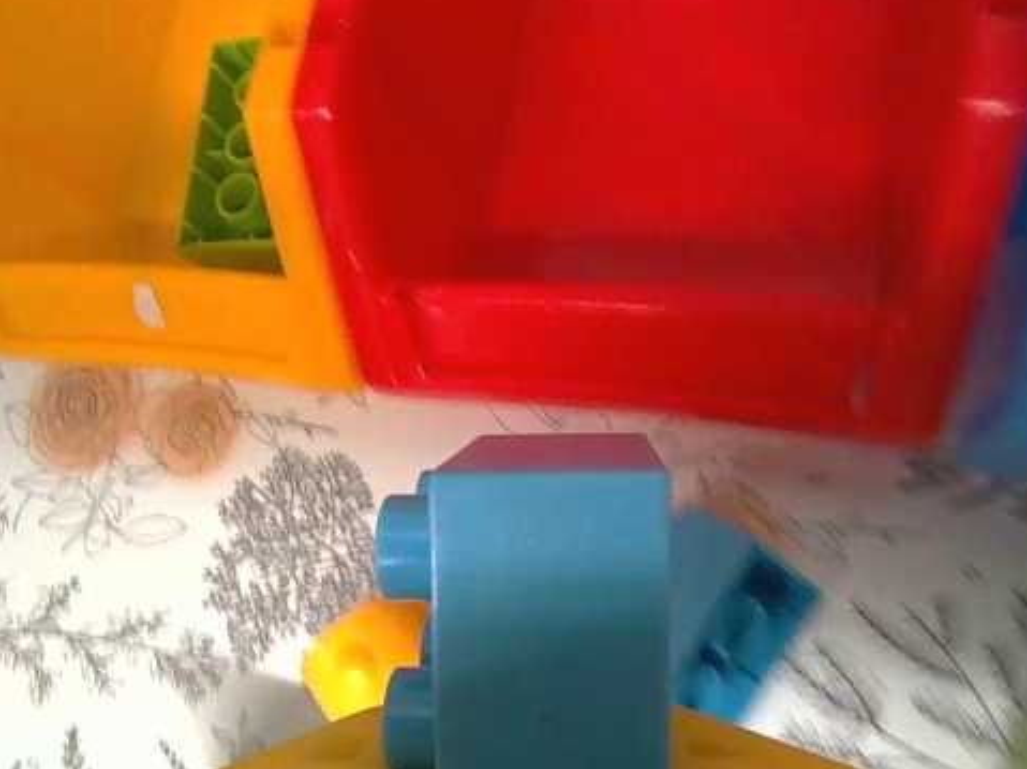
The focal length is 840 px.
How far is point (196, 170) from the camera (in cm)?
22.7
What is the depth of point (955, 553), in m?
0.18
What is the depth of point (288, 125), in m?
0.15
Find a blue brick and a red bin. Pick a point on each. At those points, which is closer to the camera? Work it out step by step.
Blue brick: at (545, 602), depth ≈ 6.4 cm
Red bin: at (682, 324), depth ≈ 15.9 cm
Depths: 6.4 < 15.9
Closer: blue brick
